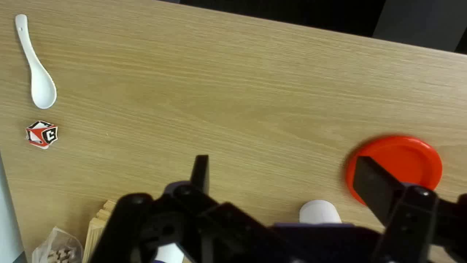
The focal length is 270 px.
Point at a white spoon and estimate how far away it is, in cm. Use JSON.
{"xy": [41, 80], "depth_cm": 43.8}
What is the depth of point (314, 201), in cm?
46.5
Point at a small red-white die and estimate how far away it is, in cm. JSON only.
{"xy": [41, 134], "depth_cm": 45.2}
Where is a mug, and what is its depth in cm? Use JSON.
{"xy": [317, 211], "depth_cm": 43.8}
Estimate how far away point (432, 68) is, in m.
0.360
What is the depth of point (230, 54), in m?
0.387
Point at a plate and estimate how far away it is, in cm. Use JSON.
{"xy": [412, 160], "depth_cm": 41.3}
